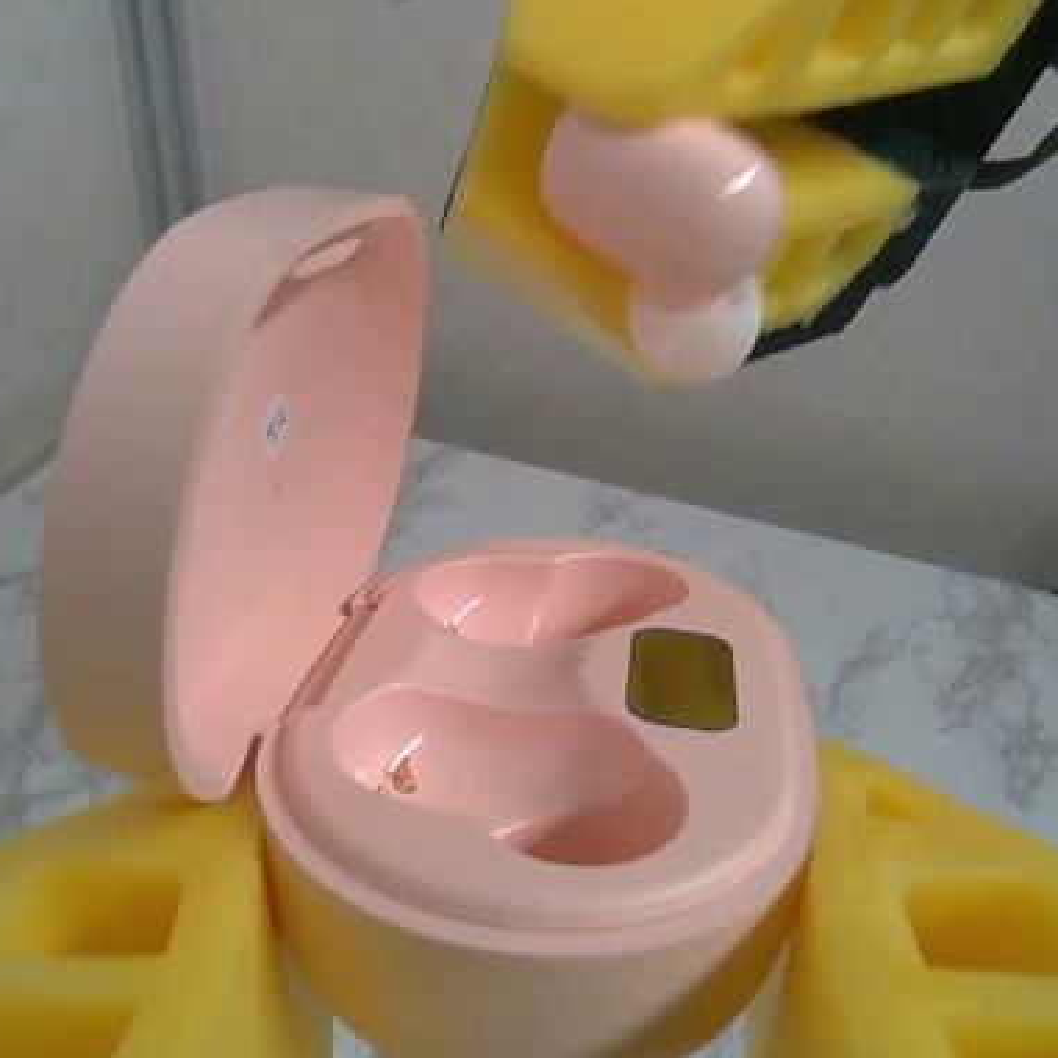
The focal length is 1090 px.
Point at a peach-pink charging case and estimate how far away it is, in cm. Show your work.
Location: (537, 878)
Opposite edges: (107, 320), (720, 1026)
Apparent size = sqrt((720 - 107)^2 + (1026 - 320)^2) = 935 px
True size: about 5.8 cm
Depth = focal length * true size / apparent size = 1090 * 5.8 / 935 = 6.8 cm
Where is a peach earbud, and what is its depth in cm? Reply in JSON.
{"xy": [678, 204], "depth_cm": 8.7}
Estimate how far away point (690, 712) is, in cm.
8.2
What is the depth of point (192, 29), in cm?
74.6
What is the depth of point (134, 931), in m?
0.069
